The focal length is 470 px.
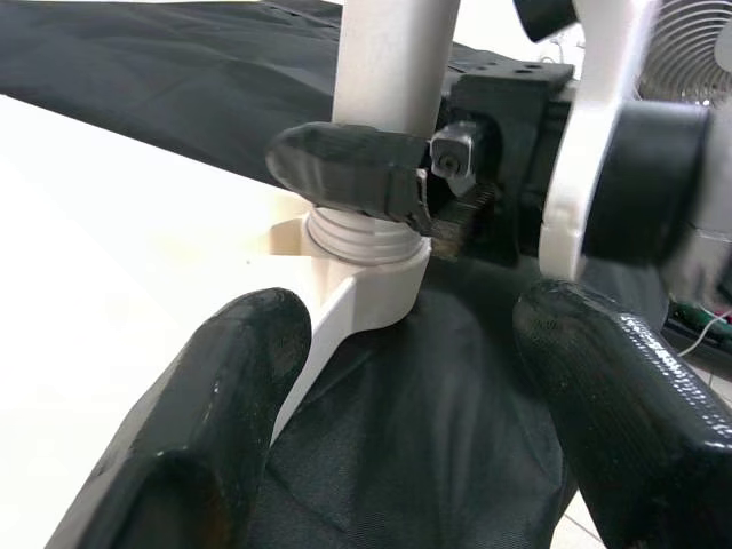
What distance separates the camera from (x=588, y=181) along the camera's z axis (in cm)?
10.6

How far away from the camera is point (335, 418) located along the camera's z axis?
17.0cm

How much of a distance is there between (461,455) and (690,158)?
0.12m

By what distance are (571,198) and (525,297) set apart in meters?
0.03

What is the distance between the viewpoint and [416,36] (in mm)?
144

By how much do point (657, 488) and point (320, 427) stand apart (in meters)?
0.12

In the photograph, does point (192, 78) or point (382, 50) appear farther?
point (192, 78)

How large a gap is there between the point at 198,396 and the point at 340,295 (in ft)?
0.34

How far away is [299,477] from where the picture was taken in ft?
0.50

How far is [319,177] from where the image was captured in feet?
0.50

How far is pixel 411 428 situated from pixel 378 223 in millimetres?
77

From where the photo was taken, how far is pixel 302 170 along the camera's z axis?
0.16 metres

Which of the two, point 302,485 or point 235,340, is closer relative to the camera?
point 235,340

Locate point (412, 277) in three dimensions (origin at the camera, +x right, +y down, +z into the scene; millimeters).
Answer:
(17, 1, 189)

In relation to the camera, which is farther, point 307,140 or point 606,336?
point 307,140

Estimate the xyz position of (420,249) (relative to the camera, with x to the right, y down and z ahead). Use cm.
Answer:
(2.0, -1.0, 18.7)

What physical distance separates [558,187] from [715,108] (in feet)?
0.14

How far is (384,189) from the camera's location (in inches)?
5.39

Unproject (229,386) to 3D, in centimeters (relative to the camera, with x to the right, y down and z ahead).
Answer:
(-1.9, 1.5, 6.4)

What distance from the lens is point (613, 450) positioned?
64mm

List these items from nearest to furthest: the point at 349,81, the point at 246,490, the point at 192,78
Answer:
the point at 246,490
the point at 349,81
the point at 192,78

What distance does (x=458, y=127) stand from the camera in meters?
0.12

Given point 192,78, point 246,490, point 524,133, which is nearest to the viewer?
point 246,490
